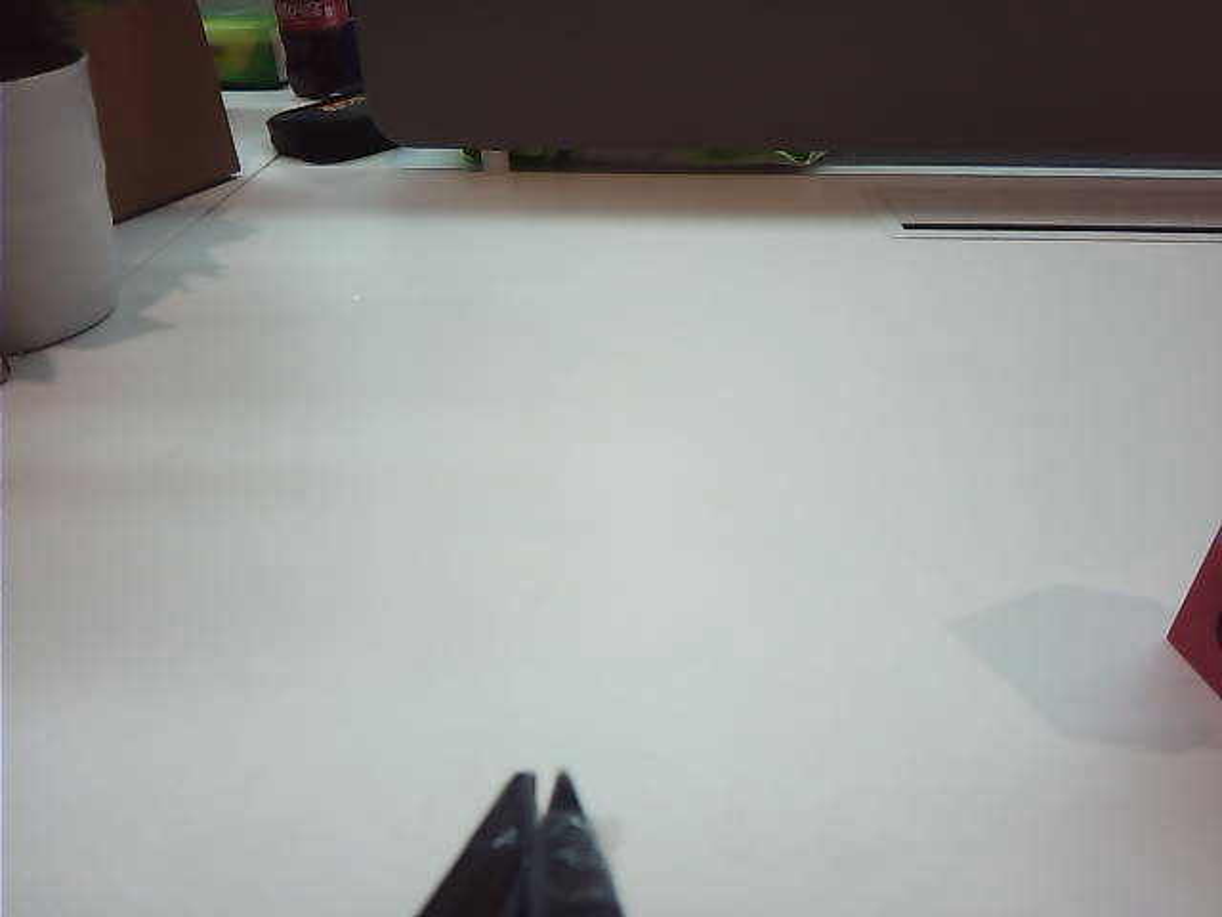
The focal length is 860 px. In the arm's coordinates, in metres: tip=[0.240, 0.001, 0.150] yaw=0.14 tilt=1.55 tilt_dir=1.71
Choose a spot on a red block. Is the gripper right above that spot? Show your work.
Red block: at (1186, 629)
Where the gripper would land: below the picture
Error right in the picture ≈ 0.196 m
Error up in the picture ≈ 0.166 m
Picture right, in the arm's axes = (cos(yaw), sin(yaw)) = (cos(0.14), sin(0.14)) = (0.990, 0.140)
Picture up, in the arm's axes = (-sin(yaw), cos(yaw)) = (-0.140, 0.990)
Move = error right × picture right + error up × picture up = 0.196 × (0.990, 0.140) + 0.166 × (-0.140, 0.990) = (0.171, 0.192) m
Target = tip + move = (0.240, 0.001) + (0.171, 0.192) = (0.411, 0.193) m
Distance to move = √(0.171² + 0.192²) = 0.257 m
Lined up (within 0.02 m)? 0.257 ≥ 0.02, so no
